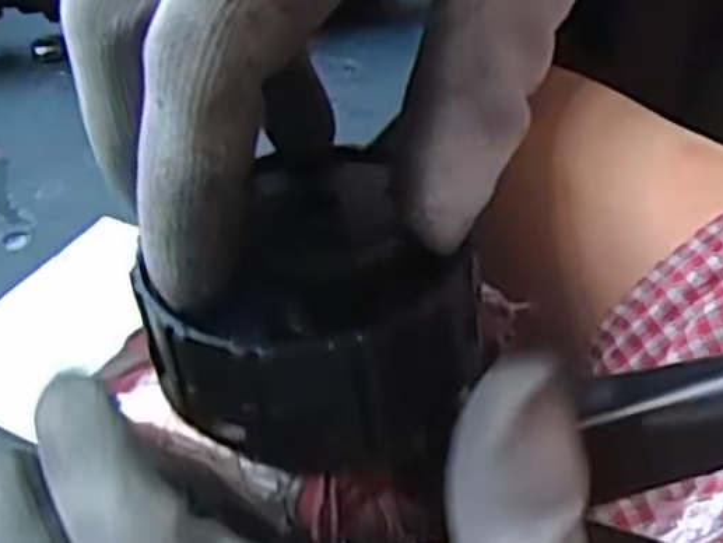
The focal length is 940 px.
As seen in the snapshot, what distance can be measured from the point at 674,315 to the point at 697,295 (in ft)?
0.038

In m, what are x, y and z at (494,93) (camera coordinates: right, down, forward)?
(0.023, -0.031, 0.162)

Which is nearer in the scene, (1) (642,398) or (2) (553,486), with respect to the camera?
(2) (553,486)

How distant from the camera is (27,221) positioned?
290mm

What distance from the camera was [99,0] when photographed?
0.516 feet

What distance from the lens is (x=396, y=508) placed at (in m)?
0.179

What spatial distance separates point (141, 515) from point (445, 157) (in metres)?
0.080

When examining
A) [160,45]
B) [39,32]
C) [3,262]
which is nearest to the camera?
[160,45]

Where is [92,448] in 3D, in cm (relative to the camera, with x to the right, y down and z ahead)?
(-4.7, 3.1, 16.4)

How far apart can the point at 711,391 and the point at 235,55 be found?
108 mm

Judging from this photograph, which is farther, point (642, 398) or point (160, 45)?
point (642, 398)

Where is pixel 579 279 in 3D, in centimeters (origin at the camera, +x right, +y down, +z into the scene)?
(9.6, 0.3, 41.2)

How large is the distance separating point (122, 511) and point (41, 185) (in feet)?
0.570

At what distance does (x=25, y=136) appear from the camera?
0.329 metres

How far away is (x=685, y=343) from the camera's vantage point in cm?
36.1

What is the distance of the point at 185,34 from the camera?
0.466 feet

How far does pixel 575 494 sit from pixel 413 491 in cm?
3.3

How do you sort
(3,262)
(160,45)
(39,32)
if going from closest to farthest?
(160,45), (3,262), (39,32)

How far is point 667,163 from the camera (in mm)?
408

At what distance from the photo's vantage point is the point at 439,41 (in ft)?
0.530

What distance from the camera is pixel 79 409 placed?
0.170 meters

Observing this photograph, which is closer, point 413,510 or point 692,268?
point 413,510
